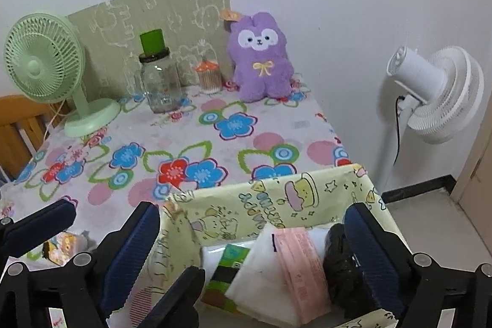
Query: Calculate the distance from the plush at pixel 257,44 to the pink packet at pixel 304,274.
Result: About 48.2 centimeters apart.
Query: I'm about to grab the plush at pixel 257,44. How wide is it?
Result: Roughly 12.4 centimeters.
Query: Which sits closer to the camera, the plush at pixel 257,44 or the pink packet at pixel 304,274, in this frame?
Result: The pink packet is nearer.
